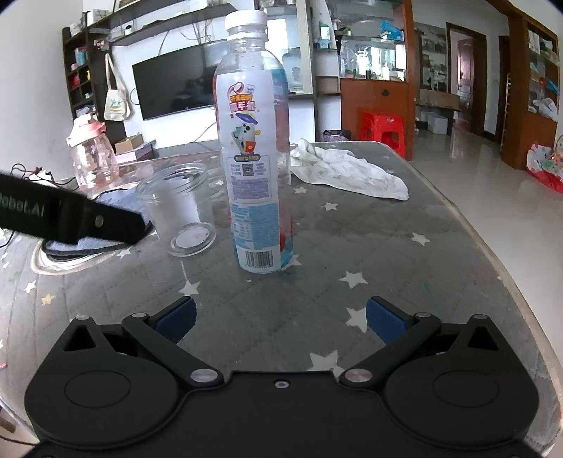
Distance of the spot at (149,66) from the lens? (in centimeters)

188.5 cm

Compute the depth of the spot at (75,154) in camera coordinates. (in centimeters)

47.1 cm

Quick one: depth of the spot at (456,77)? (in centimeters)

322.1 cm

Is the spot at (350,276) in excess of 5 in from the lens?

Yes

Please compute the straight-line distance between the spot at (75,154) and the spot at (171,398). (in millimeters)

681 mm

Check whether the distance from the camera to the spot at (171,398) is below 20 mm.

No

